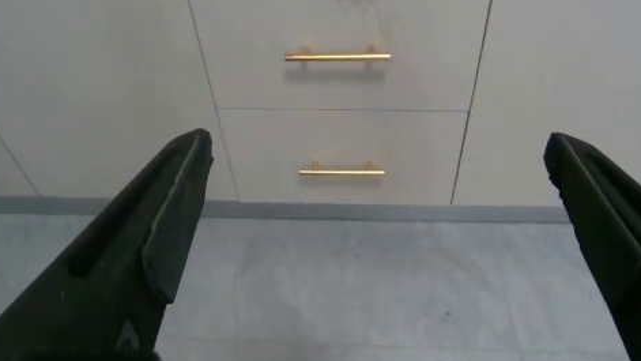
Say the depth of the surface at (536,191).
It's about 82.0 cm away.
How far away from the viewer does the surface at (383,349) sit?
Approximately 77.2 cm.
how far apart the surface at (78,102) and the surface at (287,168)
36.3 cm or so.
